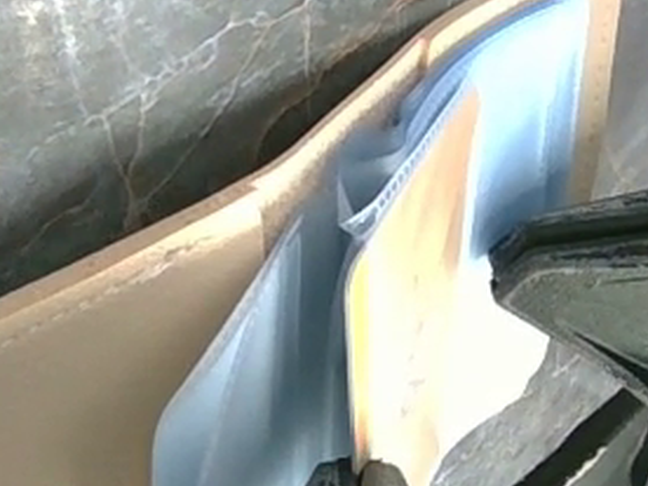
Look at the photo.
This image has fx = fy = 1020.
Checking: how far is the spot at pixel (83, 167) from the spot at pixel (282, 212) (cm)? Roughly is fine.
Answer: 3 cm.
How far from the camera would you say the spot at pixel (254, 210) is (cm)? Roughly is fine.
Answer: 13 cm.
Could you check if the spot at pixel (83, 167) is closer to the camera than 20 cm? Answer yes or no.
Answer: Yes.
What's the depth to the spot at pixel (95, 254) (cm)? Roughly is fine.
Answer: 12 cm.
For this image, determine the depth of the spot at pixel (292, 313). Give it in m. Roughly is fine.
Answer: 0.15 m.
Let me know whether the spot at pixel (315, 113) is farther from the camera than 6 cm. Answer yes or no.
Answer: Yes.
